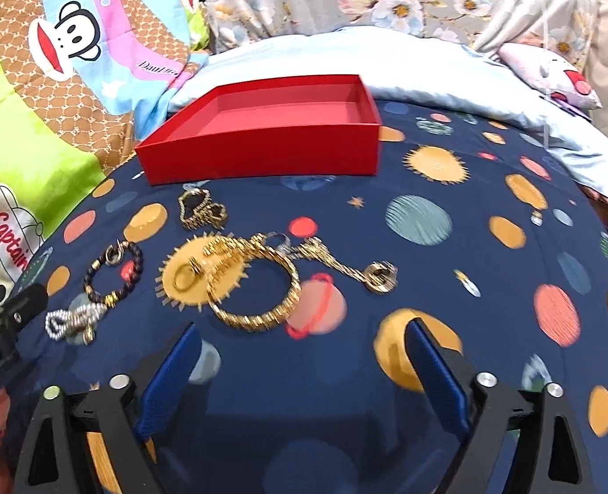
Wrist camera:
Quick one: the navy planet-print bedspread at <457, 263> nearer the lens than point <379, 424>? no
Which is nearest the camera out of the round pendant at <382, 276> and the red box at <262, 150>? It looks like the round pendant is nearer.
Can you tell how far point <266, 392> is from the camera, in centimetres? 12.1 cm or so.
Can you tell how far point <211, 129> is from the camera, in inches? That's 14.1 in.
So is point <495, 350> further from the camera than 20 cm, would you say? no
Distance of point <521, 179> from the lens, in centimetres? It's about 23.0 cm away.
